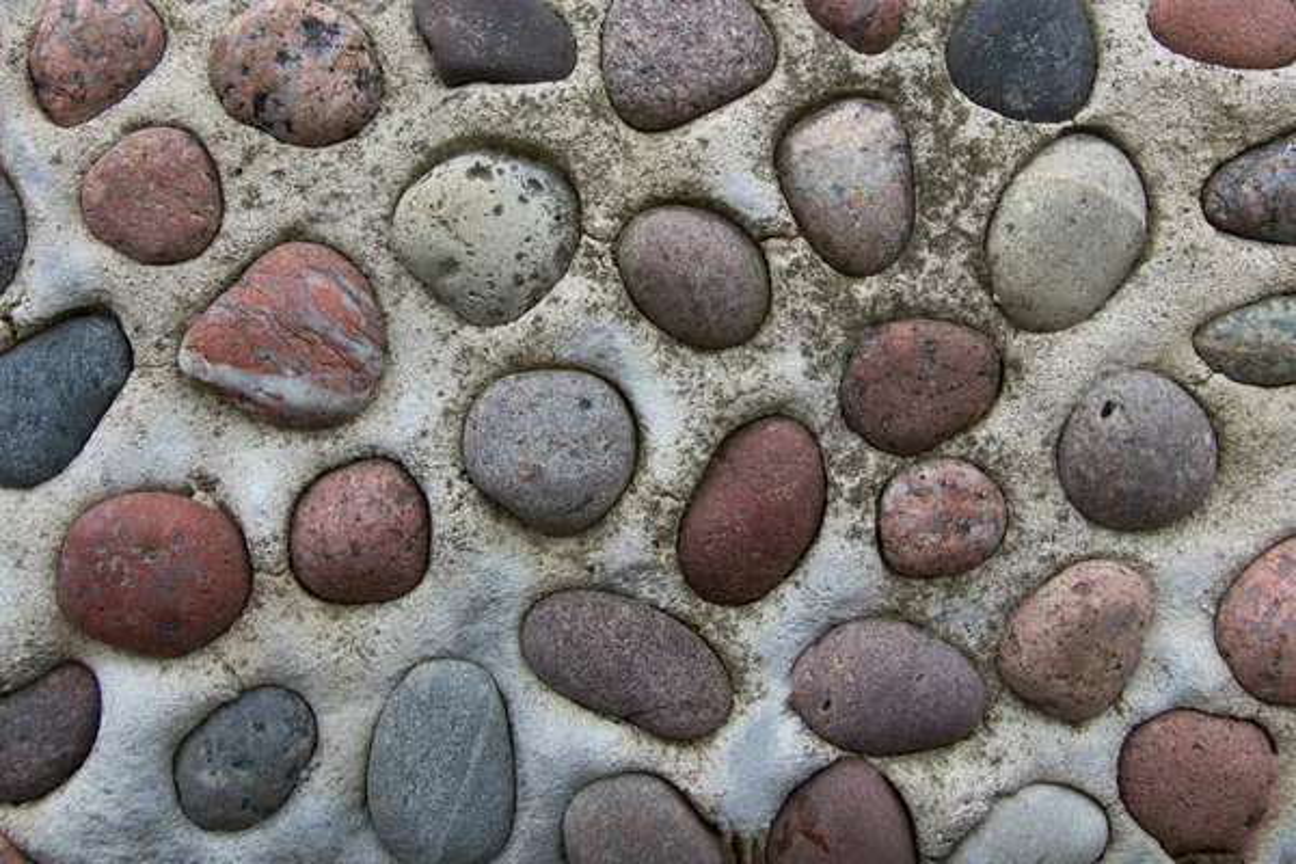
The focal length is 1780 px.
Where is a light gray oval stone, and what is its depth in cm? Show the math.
Position in the image: (1065, 234)
Edge pixels: (1022, 329), (1109, 143)
Span in the image = sqrt((1109 - 1022)**2 + (329 - 143)**2) = 205 px
Real span ~ 8.6 cm
Depth = focal length * real span / span in the image = 1780 * 8.6 / 205 = 74.7 cm
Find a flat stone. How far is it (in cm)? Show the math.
Position in the image: (292, 340)
Edge pixels: (180, 359), (381, 322)
Span in the image = sqrt((381 - 180)**2 + (359 - 322)**2) = 204 px
Real span ~ 8.4 cm
Depth = focal length * real span / span in the image = 1780 * 8.4 / 204 = 73.3 cm
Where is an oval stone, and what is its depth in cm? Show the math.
Position in the image: (627, 662)
Edge pixels: (525, 618), (729, 709)
Span in the image = sqrt((729 - 525)**2 + (709 - 618)**2) = 223 px
Real span ~ 9.2 cm
Depth = focal length * real span / span in the image = 1780 * 9.2 / 223 = 73.4 cm
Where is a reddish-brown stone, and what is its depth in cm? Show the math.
Position in the image: (154, 573)
Edge pixels: (59, 571), (251, 577)
Span in the image = sqrt((251 - 59)**2 + (577 - 571)**2) = 192 px
Real span ~ 7.8 cm
Depth = focal length * real span / span in the image = 1780 * 7.8 / 192 = 72.3 cm
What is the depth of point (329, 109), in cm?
74.3
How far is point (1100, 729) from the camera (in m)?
0.746
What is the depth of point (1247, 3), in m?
0.762
